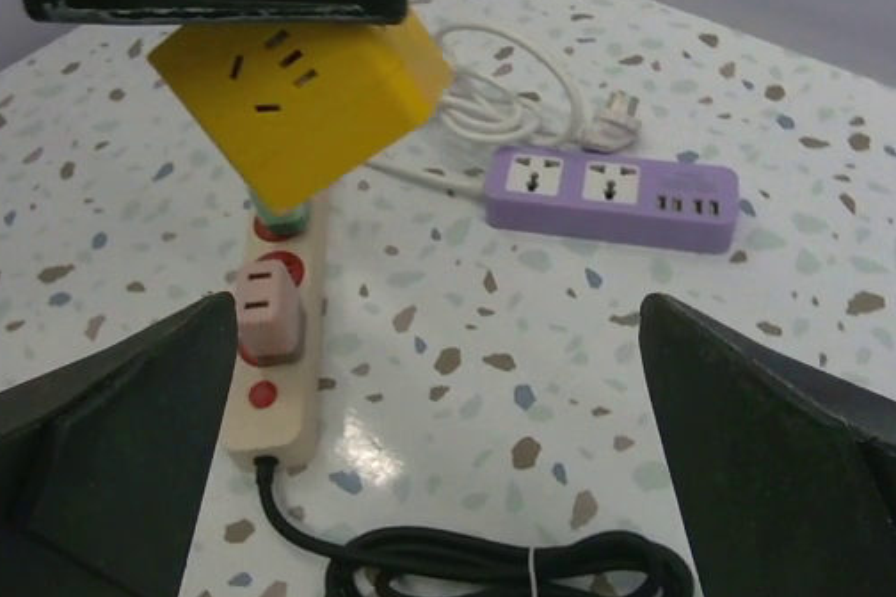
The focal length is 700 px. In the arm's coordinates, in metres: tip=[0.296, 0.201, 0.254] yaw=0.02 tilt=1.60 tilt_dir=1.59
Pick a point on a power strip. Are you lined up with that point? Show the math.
Power strip: pixel (568, 194)
Going straight down, the gripper lands at: (498, 590)
Error right in the picture ≈ 0.056 m
Error up in the picture ≈ 0.226 m
Picture right, in the arm's axes = (cos(yaw), sin(yaw)) = (cos(0.02), sin(0.02)) = (1.000, 0.020)
Picture up, in the arm's axes = (-sin(yaw), cos(yaw)) = (-0.020, 1.000)
Move = error right × picture right + error up × picture up = 0.056 × (1.000, 0.020) + 0.226 × (-0.020, 1.000) = (0.051, 0.227) m
Goal = tip + move = (0.296, 0.201) + (0.051, 0.227) = (0.347, 0.428) m
Distance to move = √(0.051² + 0.227²) = 0.233 m
Lined up (within 0.02 m)? 0.233 ≥ 0.02, so no
